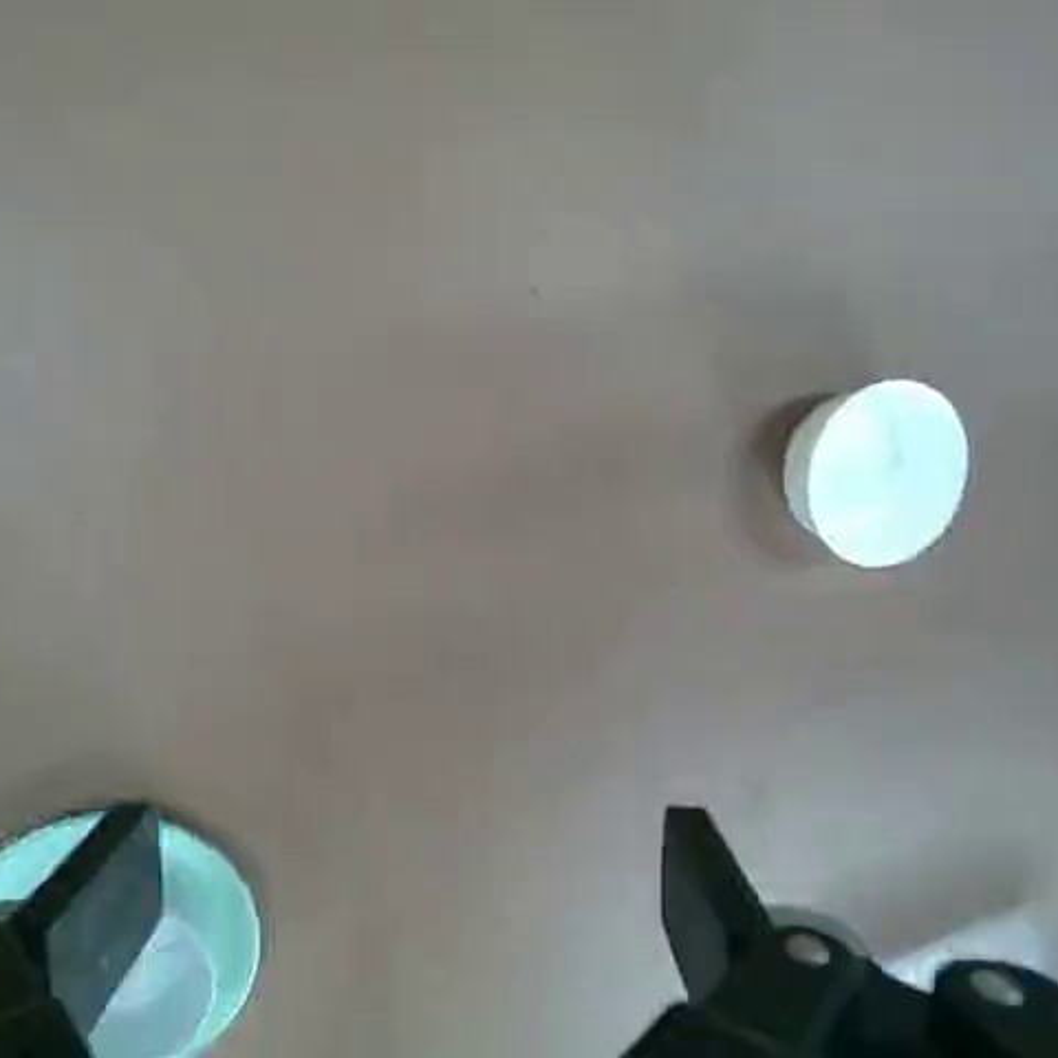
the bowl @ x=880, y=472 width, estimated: 0.12 m
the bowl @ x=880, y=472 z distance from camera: 0.57 m
